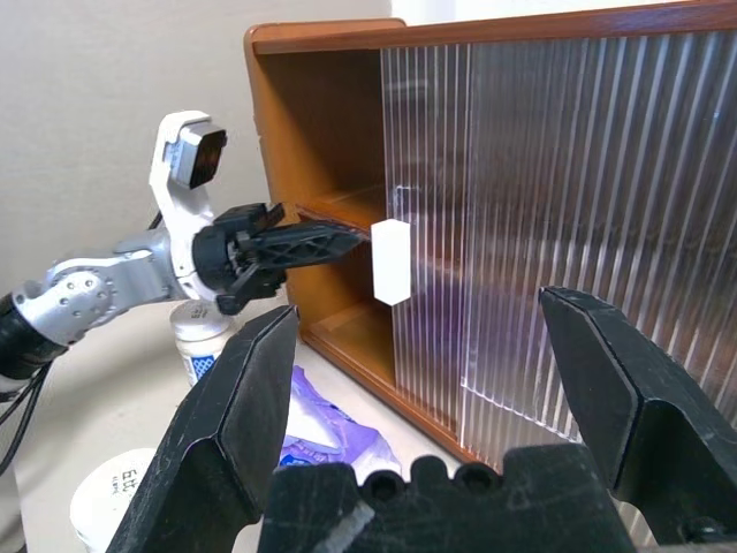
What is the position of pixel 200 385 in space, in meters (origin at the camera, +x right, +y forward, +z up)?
(-0.028, 0.078, -0.019)

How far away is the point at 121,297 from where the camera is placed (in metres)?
0.311

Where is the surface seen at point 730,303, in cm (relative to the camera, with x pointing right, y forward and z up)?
(15.1, 18.1, -1.1)

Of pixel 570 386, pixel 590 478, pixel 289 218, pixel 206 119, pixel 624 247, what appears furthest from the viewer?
pixel 289 218

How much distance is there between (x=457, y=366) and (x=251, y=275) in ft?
0.501

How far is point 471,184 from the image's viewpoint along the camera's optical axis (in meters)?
0.256

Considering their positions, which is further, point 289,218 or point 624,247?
point 289,218

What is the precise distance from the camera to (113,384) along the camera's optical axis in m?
0.407

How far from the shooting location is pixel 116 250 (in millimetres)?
310

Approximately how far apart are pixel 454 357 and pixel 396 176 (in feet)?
0.421

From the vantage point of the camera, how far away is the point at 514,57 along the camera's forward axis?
215mm

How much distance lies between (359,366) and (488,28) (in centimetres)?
28.6

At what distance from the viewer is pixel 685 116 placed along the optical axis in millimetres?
172

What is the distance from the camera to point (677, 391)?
2.60 inches

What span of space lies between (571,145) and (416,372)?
20.3 centimetres

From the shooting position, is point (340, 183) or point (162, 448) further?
point (340, 183)

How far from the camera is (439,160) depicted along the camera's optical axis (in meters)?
0.267

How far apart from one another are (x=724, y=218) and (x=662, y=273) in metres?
0.033

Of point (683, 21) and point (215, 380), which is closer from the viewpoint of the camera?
point (215, 380)

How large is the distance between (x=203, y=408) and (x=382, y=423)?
12.12 inches

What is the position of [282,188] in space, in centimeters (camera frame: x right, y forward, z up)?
(-6.7, 38.7, 7.5)

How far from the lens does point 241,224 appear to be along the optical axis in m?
0.297

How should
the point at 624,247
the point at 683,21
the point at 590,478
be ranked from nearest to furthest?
the point at 590,478
the point at 683,21
the point at 624,247
